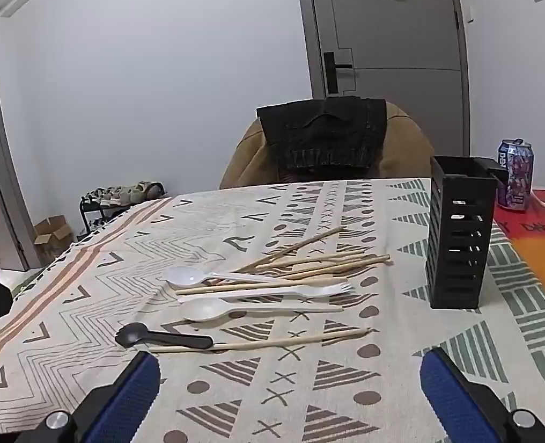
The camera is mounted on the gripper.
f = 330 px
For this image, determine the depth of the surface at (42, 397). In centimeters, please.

Roughly 21.7 centimeters

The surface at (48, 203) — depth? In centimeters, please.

Roughly 237.6 centimeters

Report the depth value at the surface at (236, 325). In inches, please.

Roughly 11.4 inches

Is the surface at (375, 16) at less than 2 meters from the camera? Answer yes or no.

Yes

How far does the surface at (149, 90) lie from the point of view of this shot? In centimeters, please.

Roughly 186.7 centimeters

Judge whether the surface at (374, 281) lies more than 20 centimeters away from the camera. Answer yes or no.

Yes

